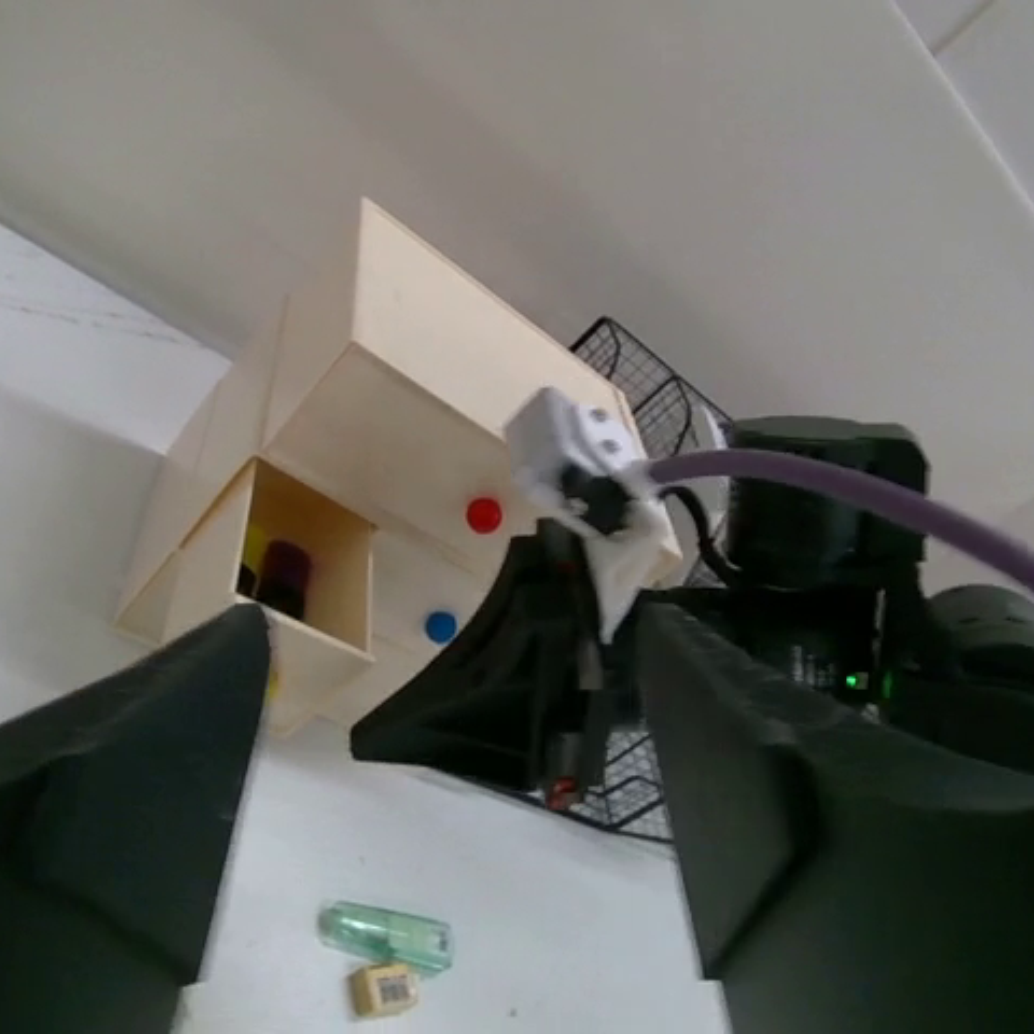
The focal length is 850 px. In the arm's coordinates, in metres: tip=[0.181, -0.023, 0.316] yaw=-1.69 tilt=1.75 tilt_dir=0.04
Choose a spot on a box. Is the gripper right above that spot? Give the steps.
Box: pixel (371, 412)
Spot straight below the gripper: left of the picture
Gap right in the picture ≈ 0.026 m
Gap up in the picture ≈ 0.241 m
Picture right, in the arm's axes = (cos(yaw), sin(yaw)) = (cos(-1.69), sin(-1.69)) = (-0.119, -0.993)
Picture up, in the arm's axes = (-sin(yaw), cos(yaw)) = (0.993, -0.119)
Move = gap right × picture right + gap up × picture up = 0.026 × (-0.119, -0.993) + 0.241 × (0.993, -0.119) = (0.236, -0.054) m
Target = tip + move = (0.181, -0.023) + (0.236, -0.054) = (0.417, -0.077) m
Length of the move = √(0.236² + (-0.054)²) = 0.242 m
Lined up (within 0.02 m)? 0.242 ≥ 0.02, so no
